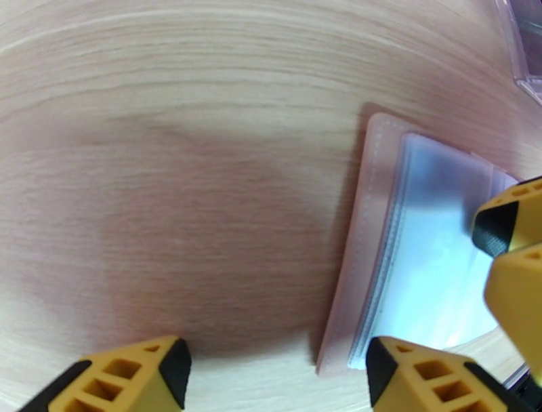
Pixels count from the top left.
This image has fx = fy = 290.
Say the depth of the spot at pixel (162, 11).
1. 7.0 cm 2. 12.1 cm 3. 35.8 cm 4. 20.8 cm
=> 1
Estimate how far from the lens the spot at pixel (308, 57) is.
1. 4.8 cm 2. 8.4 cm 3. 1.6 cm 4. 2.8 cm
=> 2
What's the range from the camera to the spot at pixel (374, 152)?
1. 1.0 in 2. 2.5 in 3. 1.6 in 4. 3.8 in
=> 4
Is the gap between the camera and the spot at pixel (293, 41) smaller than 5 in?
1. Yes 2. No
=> 1
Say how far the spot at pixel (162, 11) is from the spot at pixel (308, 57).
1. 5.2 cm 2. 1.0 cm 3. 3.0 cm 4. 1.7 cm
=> 1
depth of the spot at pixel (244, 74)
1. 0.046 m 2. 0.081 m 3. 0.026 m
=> 2
